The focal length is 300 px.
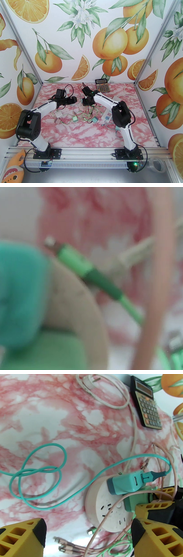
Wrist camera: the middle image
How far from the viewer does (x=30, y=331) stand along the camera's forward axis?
0.074m

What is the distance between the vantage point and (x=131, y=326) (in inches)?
5.68

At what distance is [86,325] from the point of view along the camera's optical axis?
0.112m

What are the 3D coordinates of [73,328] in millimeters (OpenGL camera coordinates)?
(-6, -18, -109)

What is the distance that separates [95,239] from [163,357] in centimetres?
6.7

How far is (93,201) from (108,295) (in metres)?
0.044

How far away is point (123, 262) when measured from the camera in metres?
0.140

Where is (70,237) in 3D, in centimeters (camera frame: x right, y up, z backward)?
(-1.0, 1.9, -13.9)

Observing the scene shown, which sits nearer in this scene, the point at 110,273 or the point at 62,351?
the point at 62,351

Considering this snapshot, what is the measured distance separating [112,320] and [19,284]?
81mm

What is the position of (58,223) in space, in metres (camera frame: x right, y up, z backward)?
(-0.015, 0.026, -0.138)

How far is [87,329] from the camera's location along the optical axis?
4.40 inches

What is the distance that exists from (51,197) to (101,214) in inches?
0.99

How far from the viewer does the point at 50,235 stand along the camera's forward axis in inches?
5.46

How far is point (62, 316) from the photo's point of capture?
0.354 ft

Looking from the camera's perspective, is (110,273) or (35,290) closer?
(35,290)

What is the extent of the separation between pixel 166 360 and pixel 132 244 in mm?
60

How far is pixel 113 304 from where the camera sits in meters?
0.142

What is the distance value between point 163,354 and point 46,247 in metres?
0.079

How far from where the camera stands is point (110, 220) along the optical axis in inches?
5.43
